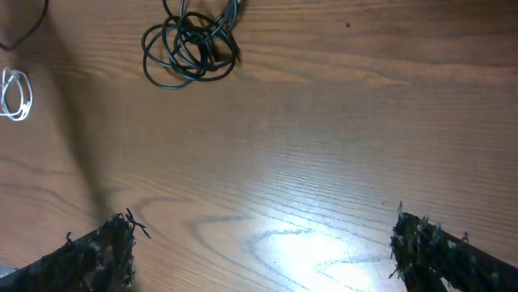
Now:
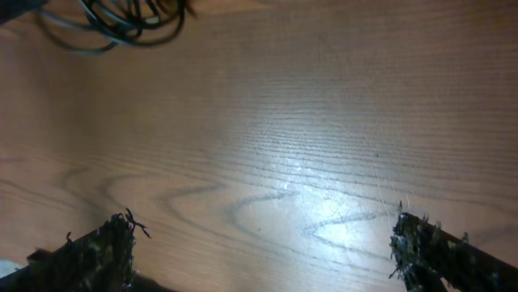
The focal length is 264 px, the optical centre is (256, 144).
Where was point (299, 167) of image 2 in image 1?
[317, 207]
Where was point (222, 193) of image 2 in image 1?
[246, 223]
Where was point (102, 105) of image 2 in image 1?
[159, 136]
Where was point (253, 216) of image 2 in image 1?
[271, 249]
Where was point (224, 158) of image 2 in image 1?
[254, 192]
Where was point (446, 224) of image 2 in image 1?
hidden
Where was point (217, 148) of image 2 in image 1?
[249, 182]
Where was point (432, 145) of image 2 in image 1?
[428, 200]
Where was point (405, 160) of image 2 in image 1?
[406, 210]
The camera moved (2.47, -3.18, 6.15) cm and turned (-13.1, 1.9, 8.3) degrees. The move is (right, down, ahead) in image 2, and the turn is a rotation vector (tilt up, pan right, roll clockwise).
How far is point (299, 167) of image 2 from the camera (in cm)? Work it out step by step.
Same point in image 1: (317, 207)
Lens distortion: small
Without the rotation = (317, 207) rotated by (13.1, -1.9, -8.3) degrees = (310, 137)
Shift in y = 137 − 167 = -30 px
Pixels from centre = 137 − 144 = -7 px
Depth = (focal length × move down − pixels from centre × move ahead) ÷ shift = (264 × (-3.18) − (-7) × 6.15) ÷ (-30) = (-839.52 − (-43.05)) ÷ (-30) = -796.47 ÷ (-30) = 26.5 cm
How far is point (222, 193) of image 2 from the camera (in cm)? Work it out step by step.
Same point in image 1: (246, 223)
Lens distortion: small
Without the rotation = (246, 223) rotated by (13.1, -1.9, -8.3) degrees = (245, 162)
Shift in y = 162 − 193 = -31 px
Pixels from centre = 162 − 144 = 18 px
Depth = (focal length × move down − pixels from centre × move ahead) ÷ shift = (264 × (-3.18) − 18 × 6.15) ÷ (-31) = (-839.52 − 110.7) ÷ (-31) = -950.22 ÷ (-31) = 30.7 cm
